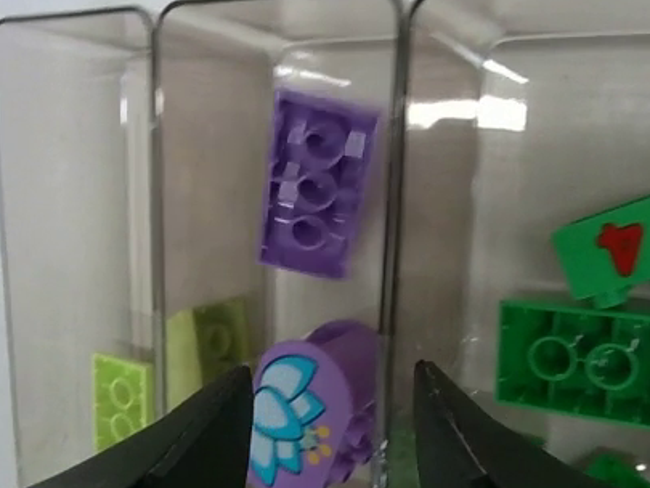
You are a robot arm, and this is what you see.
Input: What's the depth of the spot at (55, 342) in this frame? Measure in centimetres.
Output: 32.7 centimetres
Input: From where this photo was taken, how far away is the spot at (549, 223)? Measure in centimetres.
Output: 19.7 centimetres
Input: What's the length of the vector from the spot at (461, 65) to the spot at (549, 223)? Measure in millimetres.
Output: 56 millimetres
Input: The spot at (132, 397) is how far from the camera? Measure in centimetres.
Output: 26.9 centimetres
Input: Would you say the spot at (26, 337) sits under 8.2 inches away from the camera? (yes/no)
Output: no
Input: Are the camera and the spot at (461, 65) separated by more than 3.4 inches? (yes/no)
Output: yes
